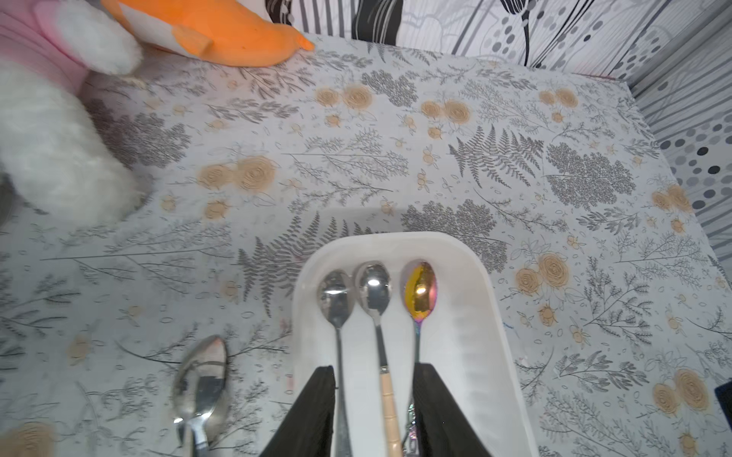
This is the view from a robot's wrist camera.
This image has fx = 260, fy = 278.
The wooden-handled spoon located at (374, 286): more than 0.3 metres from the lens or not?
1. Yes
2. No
2. No

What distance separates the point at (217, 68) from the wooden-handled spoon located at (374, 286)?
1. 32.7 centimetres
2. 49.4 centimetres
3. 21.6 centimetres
1. 32.7 centimetres

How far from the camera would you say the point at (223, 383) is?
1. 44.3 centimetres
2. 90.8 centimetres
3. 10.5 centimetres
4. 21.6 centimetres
4. 21.6 centimetres

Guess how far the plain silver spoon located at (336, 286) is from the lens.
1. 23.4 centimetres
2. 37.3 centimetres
1. 23.4 centimetres

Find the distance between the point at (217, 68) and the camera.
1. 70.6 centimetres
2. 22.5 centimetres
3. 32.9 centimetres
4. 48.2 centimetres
3. 32.9 centimetres

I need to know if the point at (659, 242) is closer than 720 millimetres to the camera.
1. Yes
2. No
1. Yes

